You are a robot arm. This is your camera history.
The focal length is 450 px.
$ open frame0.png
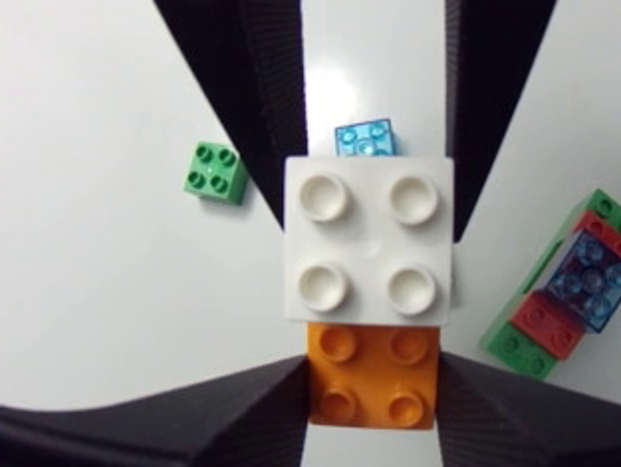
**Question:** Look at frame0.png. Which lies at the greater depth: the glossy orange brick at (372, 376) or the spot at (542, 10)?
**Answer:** It's the glossy orange brick at (372, 376).

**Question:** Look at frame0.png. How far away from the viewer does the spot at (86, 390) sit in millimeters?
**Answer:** The camera is 279 millimetres from the spot at (86, 390).

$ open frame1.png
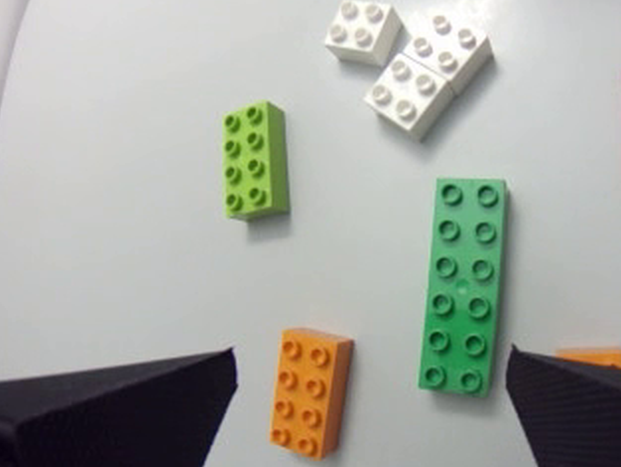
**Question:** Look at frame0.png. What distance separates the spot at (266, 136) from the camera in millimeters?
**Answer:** Its depth is about 83 millimetres.

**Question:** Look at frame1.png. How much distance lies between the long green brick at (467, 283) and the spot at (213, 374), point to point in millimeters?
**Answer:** I'd say 122 millimetres.

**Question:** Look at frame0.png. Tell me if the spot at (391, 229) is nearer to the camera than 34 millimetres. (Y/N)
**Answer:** N

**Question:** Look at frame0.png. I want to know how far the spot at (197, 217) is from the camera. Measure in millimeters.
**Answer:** That's 276 millimetres.

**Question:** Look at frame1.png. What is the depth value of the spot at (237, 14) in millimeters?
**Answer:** Roughly 299 millimetres from the viewpoint.

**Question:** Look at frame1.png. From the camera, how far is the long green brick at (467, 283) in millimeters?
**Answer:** The camera is 182 millimetres from the long green brick at (467, 283).

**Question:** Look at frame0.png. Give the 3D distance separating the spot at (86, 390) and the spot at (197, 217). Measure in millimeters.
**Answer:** About 150 millimetres apart.

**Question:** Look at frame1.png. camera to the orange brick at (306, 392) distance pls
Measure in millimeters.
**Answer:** That's 211 millimetres.

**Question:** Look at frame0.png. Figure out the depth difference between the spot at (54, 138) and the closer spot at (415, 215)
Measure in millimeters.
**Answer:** Estimated 251 millimetres.

